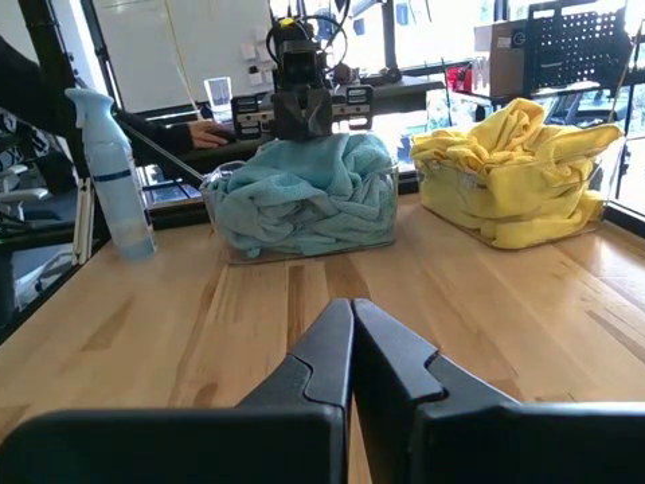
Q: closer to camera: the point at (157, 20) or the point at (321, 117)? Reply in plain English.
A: Comparing the point at (157, 20) and the point at (321, 117), the smaller distance from the camera belongs to the point at (321, 117).
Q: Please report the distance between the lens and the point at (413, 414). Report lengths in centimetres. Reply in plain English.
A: The estimated depth of the point at (413, 414) from the camera is 6.1 cm.
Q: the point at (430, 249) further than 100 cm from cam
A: No.
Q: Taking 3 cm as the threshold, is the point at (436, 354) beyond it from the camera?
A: Yes.
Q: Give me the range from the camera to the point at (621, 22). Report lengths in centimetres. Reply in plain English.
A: The photo places the point at (621, 22) at a depth of 215.1 cm.
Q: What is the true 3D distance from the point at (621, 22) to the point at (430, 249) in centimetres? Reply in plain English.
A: The 3D distance between the point at (621, 22) and the point at (430, 249) comes to 235.7 cm.
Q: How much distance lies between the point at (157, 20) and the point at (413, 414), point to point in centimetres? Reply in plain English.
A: Going straight from the point at (157, 20) to the point at (413, 414) covers 305.8 cm.
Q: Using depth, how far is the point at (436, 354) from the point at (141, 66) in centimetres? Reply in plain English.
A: The point at (436, 354) and the point at (141, 66) are 308.9 cm apart.
